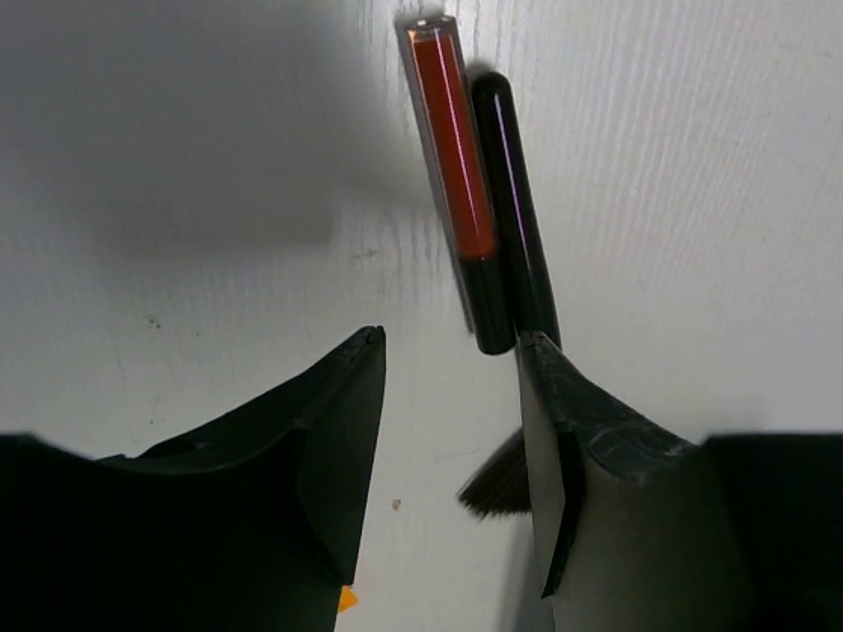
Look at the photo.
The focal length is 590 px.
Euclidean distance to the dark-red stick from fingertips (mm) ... 48
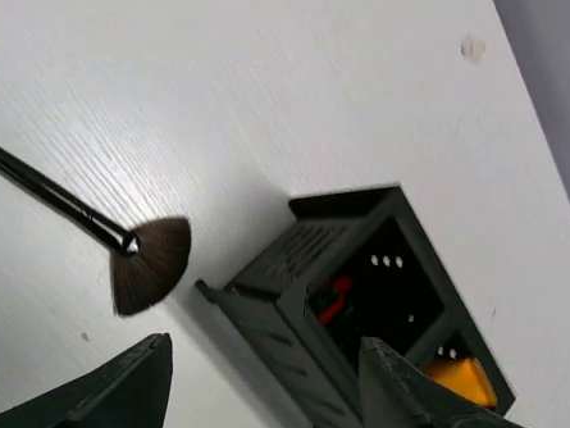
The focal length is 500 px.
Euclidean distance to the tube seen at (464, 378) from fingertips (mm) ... 243
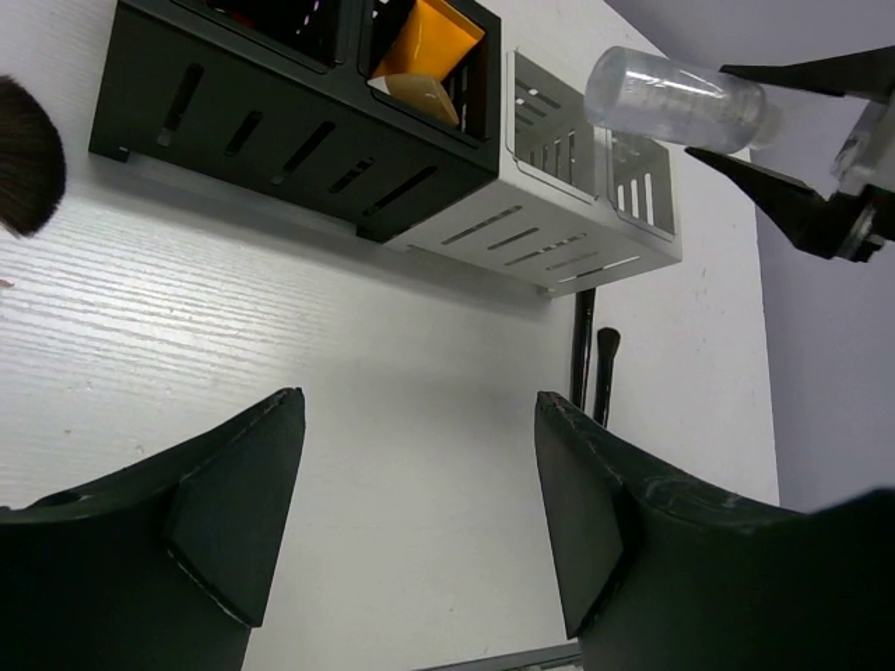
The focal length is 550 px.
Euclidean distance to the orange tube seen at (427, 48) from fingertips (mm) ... 243
